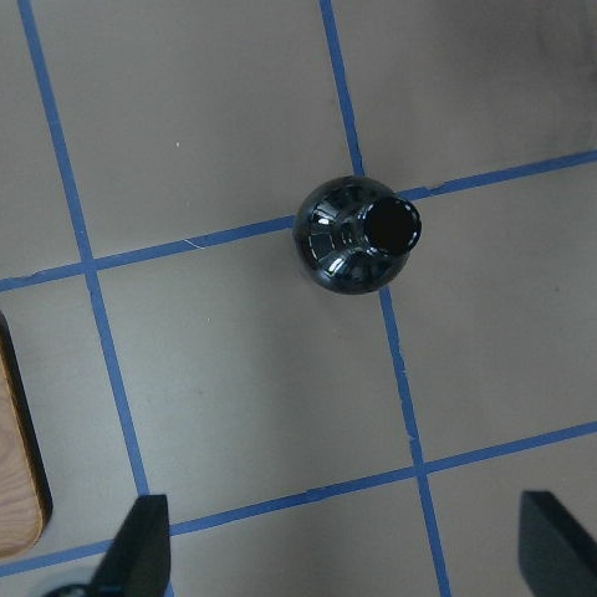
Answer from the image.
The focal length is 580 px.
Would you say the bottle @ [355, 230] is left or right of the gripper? Right
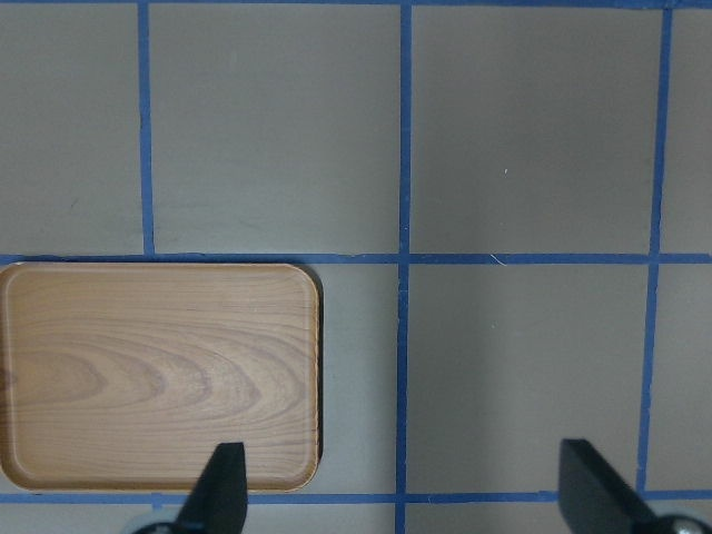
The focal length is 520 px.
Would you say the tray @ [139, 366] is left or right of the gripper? Left
